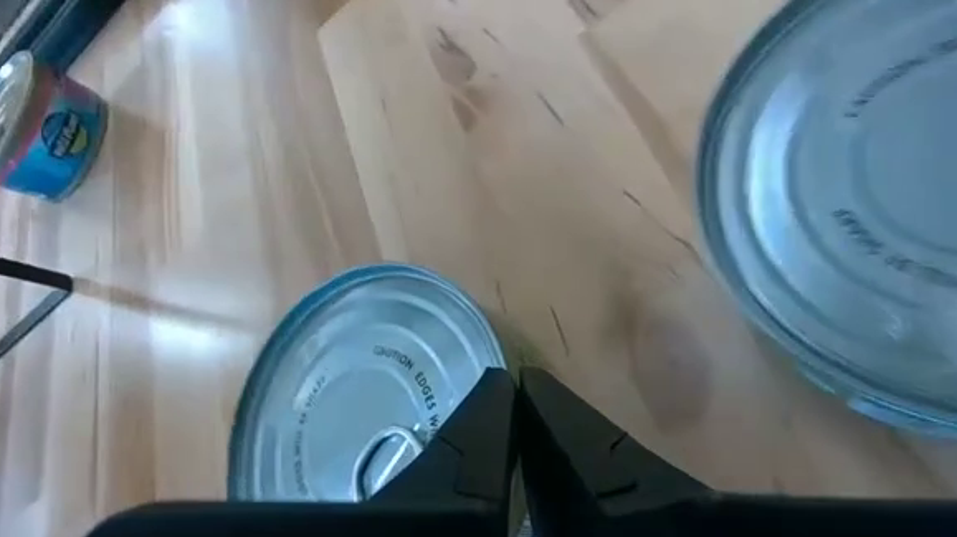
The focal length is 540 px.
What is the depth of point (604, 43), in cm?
15.7
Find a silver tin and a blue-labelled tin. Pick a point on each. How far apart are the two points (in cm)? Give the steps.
Silver tin: at (845, 172), depth ≈ 8.9 cm
Blue-labelled tin: at (40, 121), depth ≈ 30.9 cm
Gap in the image plane ≈ 32.4 cm
Depth gap = 30.9 - 8.9 = 22.0 cm
Distance = √(gap in the image plane² + depth gap²) = √(32.4² + 22.0²) = 39.2 cm
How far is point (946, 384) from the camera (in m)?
0.07
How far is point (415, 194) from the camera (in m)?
0.18
